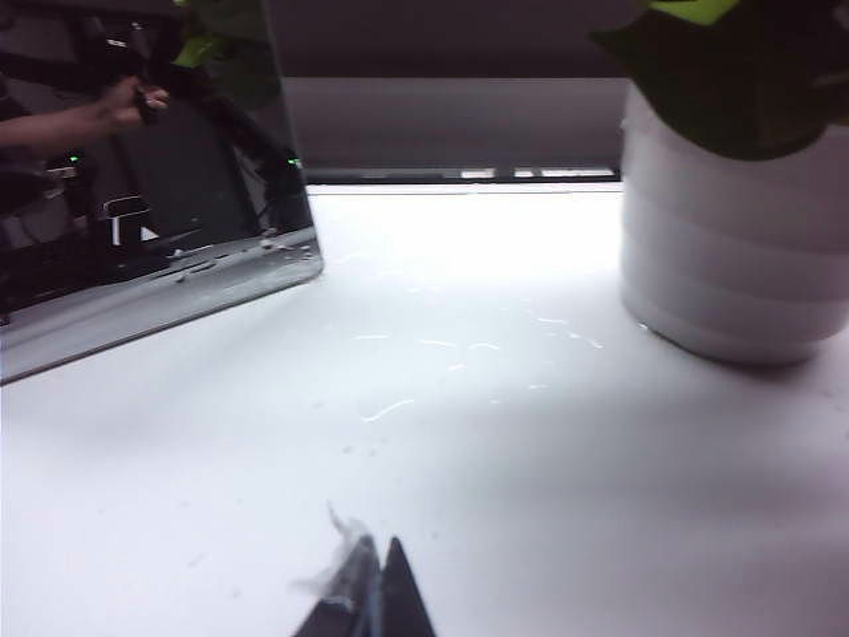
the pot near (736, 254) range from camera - 26.8 centimeters
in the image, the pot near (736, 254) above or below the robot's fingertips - above
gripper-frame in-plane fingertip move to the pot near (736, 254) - 14.1 centimeters to the right, 2.5 centimeters down
